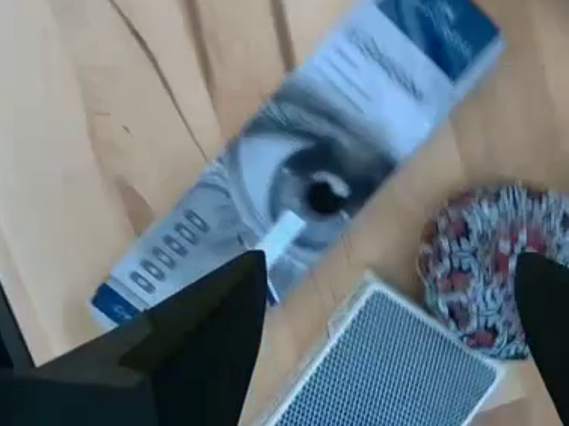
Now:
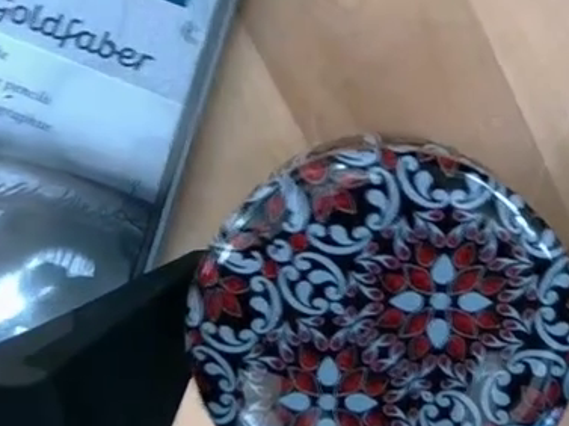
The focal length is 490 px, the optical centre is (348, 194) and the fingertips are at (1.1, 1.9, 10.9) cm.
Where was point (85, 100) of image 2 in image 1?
[388, 106]
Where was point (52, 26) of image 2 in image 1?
[387, 64]
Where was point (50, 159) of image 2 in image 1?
[357, 129]
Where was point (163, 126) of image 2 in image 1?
[421, 132]
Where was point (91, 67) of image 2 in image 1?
[398, 89]
